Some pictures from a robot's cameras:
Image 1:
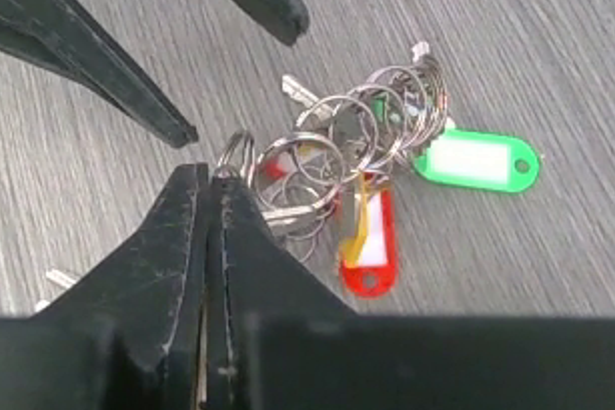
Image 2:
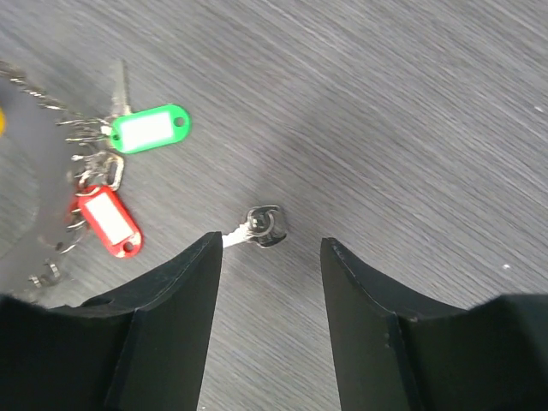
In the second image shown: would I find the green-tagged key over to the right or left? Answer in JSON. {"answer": "left"}
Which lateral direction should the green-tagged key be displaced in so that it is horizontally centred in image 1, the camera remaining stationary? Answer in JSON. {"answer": "left"}
